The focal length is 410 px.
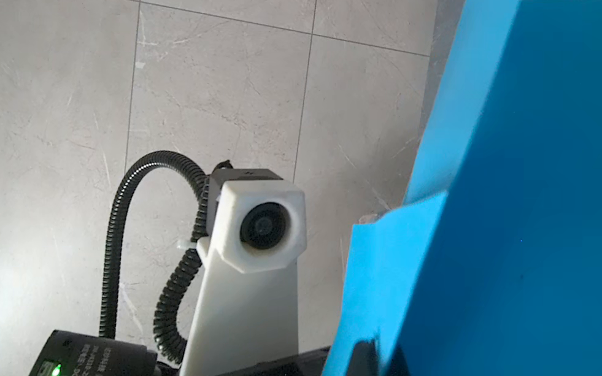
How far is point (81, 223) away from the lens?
2.319 ft

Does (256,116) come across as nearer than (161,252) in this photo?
Yes

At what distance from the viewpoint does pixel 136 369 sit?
245 millimetres

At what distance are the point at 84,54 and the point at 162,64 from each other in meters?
0.103

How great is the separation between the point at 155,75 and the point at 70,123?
133mm

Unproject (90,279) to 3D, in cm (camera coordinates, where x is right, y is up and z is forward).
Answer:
(-30.8, -12.2, 72.9)

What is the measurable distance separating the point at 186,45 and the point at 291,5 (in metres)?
0.168

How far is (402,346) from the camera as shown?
95 millimetres

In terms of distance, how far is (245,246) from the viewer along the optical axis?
0.179m

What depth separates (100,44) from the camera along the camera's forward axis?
645mm

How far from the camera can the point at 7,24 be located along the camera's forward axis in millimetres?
640

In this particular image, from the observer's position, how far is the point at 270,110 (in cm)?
67.7

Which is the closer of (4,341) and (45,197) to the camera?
(45,197)

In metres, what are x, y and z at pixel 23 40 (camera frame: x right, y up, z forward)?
(-0.381, 0.201, 0.645)

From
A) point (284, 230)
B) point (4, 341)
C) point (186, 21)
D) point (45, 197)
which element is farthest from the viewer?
point (4, 341)

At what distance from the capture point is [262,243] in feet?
0.598

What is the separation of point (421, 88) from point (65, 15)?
539mm

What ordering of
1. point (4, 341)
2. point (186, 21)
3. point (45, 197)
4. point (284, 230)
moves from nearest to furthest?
1. point (284, 230)
2. point (186, 21)
3. point (45, 197)
4. point (4, 341)

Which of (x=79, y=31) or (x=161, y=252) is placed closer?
(x=79, y=31)

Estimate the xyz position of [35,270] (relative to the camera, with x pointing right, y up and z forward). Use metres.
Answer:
(-0.380, -0.105, 0.723)

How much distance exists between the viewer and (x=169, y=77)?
2.159ft

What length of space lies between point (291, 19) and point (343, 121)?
0.175 meters

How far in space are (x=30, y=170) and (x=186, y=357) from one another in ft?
2.006
